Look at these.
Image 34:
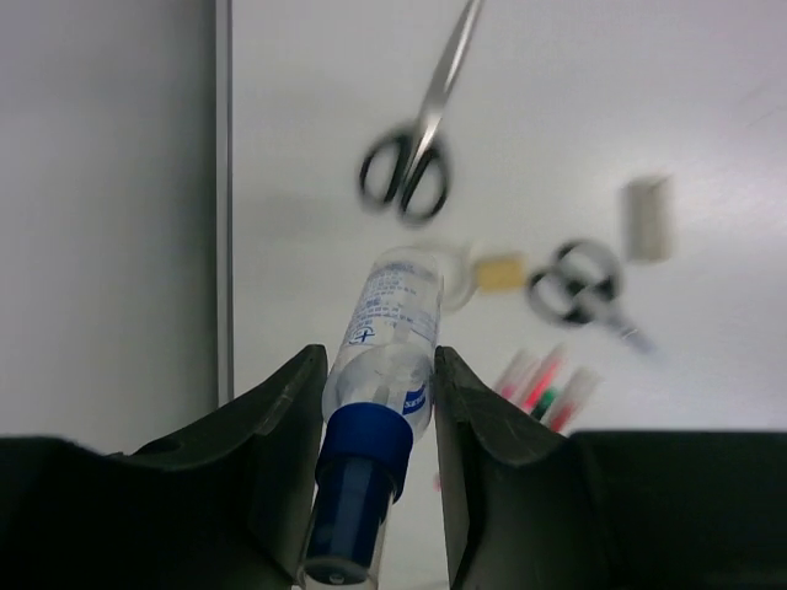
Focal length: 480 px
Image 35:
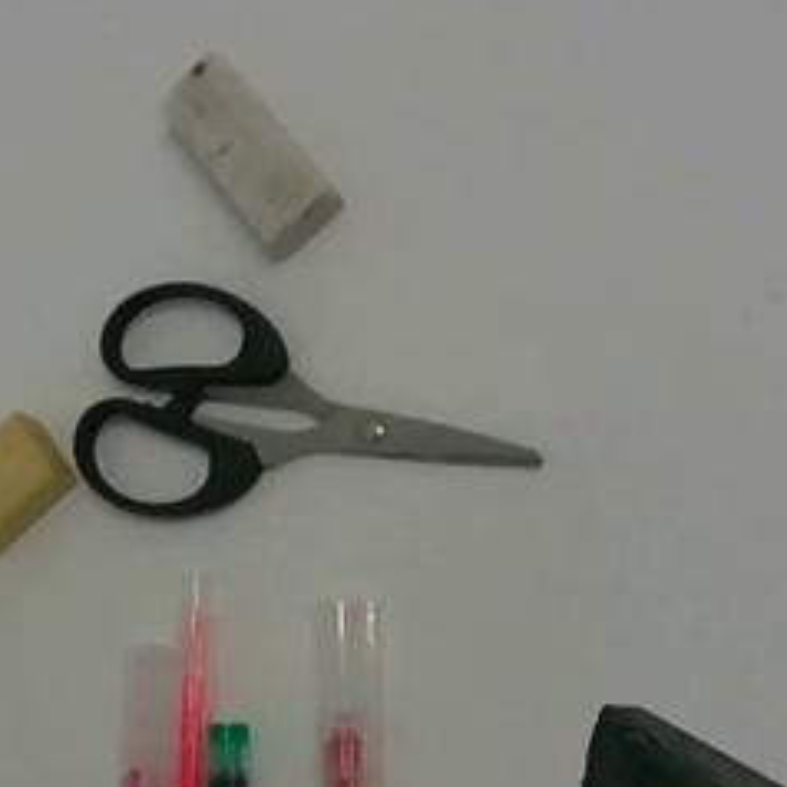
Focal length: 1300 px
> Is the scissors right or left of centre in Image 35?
left
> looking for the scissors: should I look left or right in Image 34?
right
